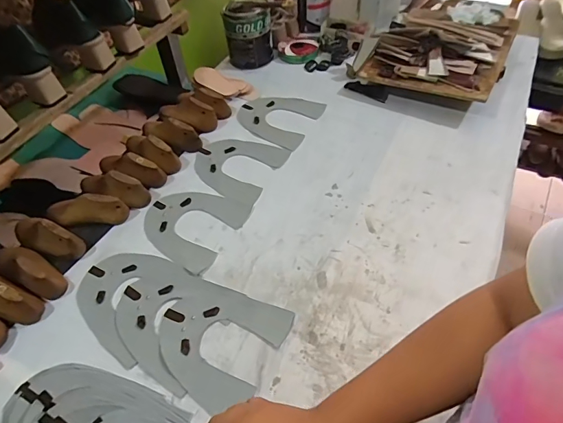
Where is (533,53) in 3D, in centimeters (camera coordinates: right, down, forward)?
(58.9, -36.9, 92.2)

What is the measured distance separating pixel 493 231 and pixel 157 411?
532mm

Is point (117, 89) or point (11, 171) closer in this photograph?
point (11, 171)

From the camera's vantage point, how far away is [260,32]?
35.40 inches

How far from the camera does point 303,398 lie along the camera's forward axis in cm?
47.7

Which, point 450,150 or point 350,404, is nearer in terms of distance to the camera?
point 350,404

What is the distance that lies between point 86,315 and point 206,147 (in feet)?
1.217

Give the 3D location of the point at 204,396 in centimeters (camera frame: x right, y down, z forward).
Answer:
(-9.4, 22.8, 48.6)

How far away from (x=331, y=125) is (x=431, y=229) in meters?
0.310

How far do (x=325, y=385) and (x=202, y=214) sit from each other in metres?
0.338

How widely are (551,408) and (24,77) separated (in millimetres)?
840

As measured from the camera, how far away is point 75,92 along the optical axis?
763 millimetres

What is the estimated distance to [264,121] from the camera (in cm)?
82.0

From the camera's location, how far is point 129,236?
638 mm

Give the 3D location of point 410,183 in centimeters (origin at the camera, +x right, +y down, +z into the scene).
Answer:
(22.4, -4.8, 68.8)

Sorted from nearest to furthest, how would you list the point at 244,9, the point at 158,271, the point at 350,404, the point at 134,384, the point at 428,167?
the point at 350,404 → the point at 134,384 → the point at 158,271 → the point at 428,167 → the point at 244,9

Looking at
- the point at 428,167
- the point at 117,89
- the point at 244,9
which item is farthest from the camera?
the point at 117,89

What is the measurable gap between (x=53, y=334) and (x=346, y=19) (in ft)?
3.116

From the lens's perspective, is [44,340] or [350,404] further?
[44,340]

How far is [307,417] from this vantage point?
36.1 centimetres

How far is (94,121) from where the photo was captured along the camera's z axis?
1077 mm

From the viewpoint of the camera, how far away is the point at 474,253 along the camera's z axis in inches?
23.07

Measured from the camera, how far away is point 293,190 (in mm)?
694
